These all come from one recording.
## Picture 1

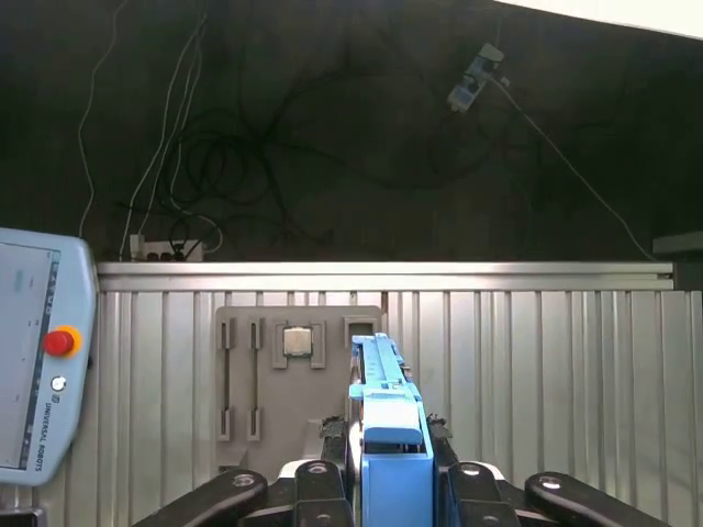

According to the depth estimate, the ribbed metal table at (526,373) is 55.7 cm from the camera.
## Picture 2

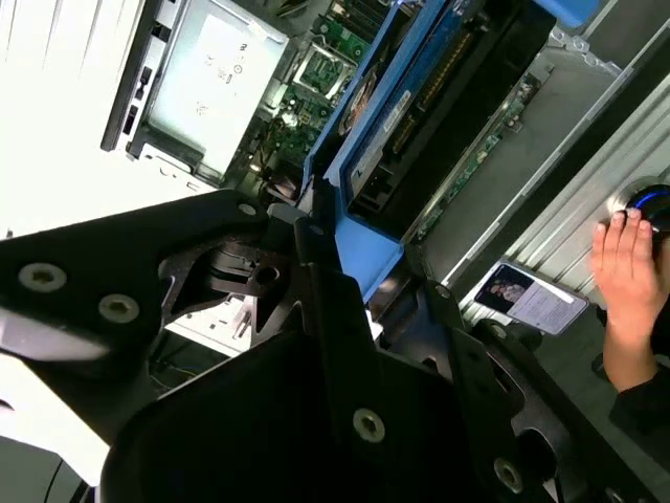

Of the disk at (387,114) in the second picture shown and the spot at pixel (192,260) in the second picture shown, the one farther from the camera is the disk at (387,114) in the second picture shown.
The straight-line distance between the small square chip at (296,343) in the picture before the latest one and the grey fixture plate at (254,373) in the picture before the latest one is 6.7 cm.
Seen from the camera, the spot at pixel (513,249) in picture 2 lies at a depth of 58.0 cm.
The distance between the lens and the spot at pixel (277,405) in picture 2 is 7.0 cm.
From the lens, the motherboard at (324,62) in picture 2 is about 45.2 cm away.
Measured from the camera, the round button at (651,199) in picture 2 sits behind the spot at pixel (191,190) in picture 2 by 13.6 cm.
